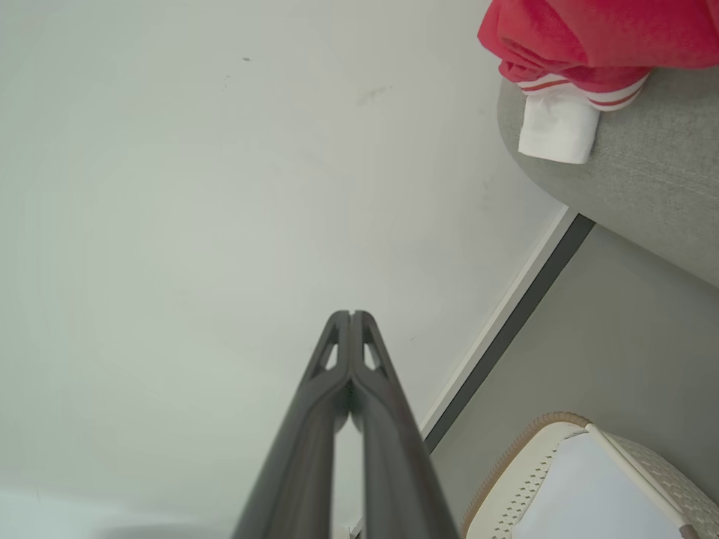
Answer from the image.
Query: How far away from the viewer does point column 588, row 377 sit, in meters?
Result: Somewhere near 0.548 meters.
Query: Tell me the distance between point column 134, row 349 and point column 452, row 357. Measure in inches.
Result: About 23.6 inches, straight-line.
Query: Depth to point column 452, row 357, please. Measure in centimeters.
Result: 72.5 centimeters from the camera.
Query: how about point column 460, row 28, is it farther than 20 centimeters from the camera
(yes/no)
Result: yes
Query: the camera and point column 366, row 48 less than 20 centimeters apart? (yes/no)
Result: no
